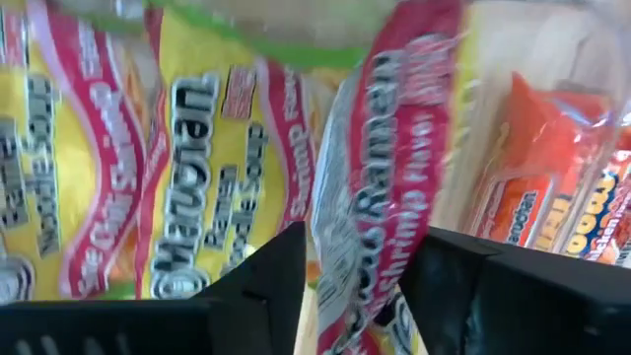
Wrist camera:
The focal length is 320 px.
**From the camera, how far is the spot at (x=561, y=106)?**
roughly 171 mm

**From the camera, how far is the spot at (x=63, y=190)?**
roughly 116 mm

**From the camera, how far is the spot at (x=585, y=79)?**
roughly 187 mm

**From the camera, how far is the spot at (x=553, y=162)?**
roughly 168 mm

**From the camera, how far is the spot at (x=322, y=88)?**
roughly 133 mm

